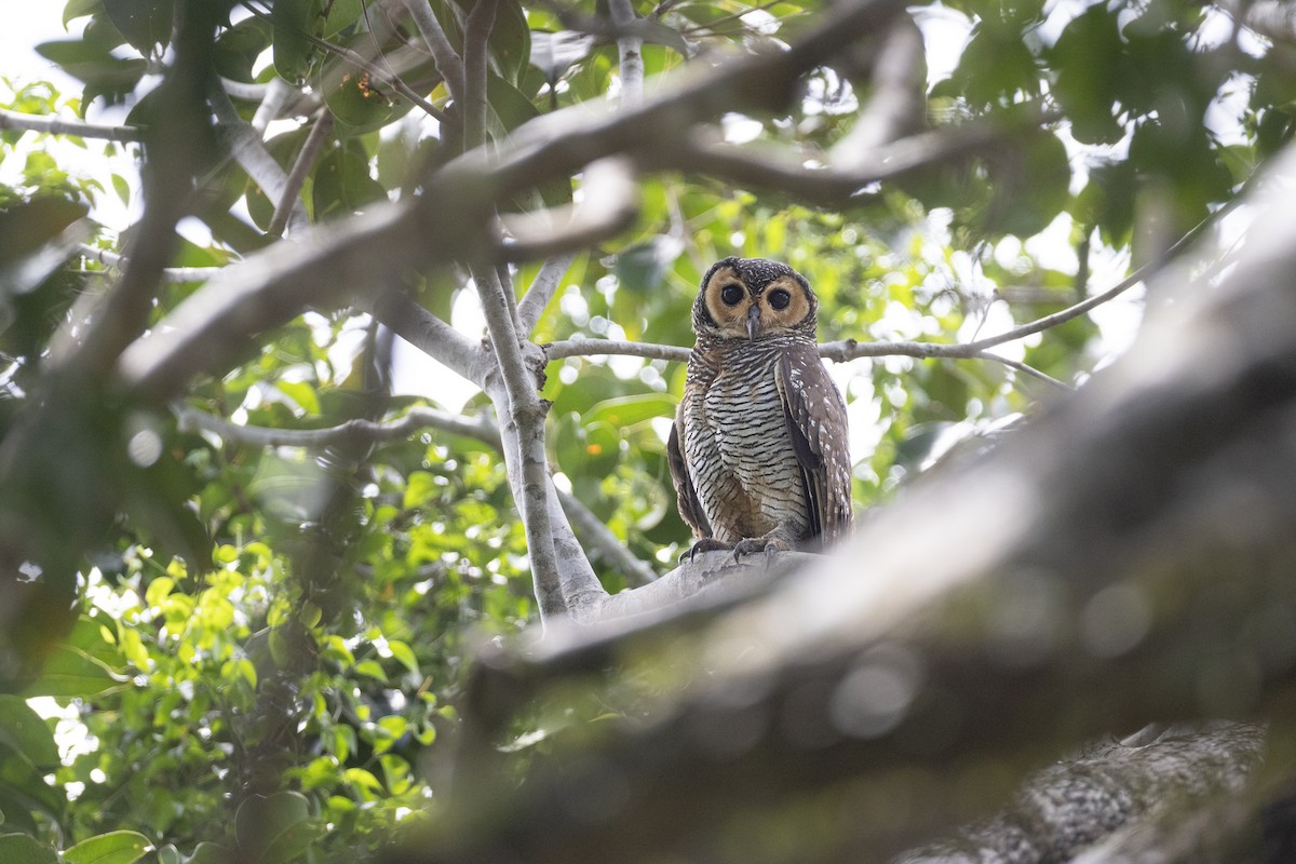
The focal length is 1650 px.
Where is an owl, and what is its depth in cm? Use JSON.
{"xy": [758, 419], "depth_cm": 211.7}
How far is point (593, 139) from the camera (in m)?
0.93
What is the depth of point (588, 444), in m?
2.10
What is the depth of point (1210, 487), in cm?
86.8
